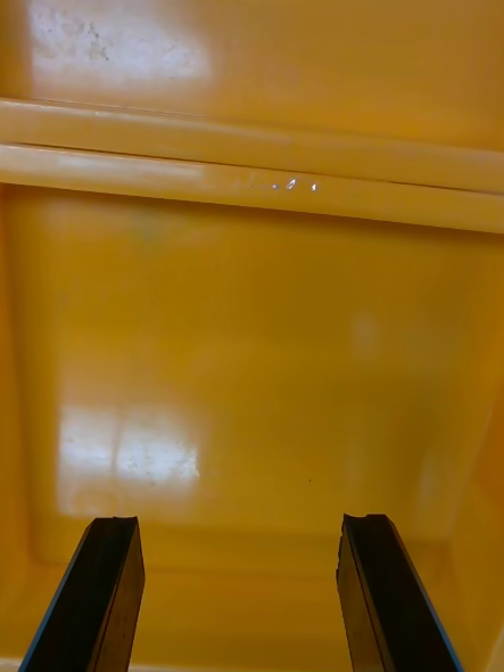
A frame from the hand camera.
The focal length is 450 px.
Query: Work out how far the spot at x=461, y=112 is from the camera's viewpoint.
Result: The camera is 22.6 cm from the spot at x=461, y=112.
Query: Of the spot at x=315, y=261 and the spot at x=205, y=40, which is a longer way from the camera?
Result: I think the spot at x=315, y=261.
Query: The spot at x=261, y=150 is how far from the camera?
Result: Roughly 17.0 cm from the viewpoint.
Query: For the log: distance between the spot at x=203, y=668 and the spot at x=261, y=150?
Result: 31.3 cm or so.
